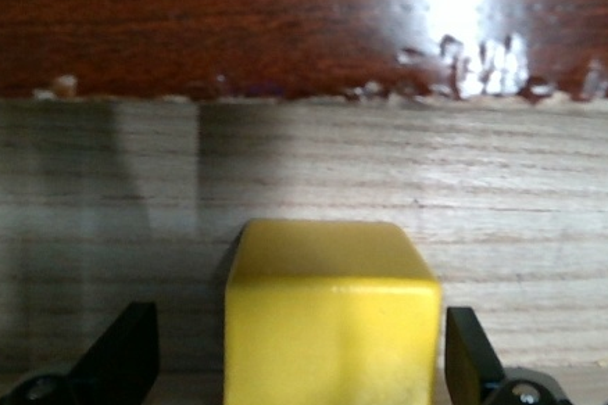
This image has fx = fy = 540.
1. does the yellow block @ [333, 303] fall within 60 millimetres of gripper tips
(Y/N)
Y
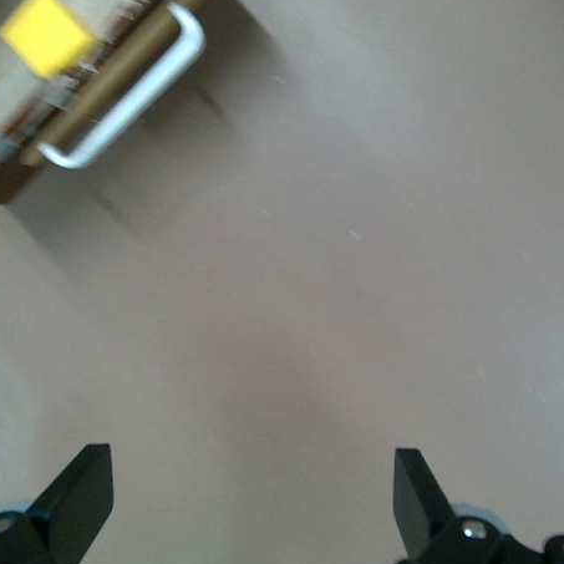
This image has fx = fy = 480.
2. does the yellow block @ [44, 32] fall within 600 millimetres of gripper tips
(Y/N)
Y
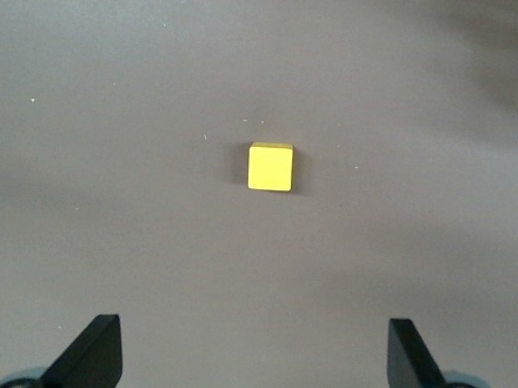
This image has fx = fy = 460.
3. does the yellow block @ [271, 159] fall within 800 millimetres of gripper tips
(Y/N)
Y
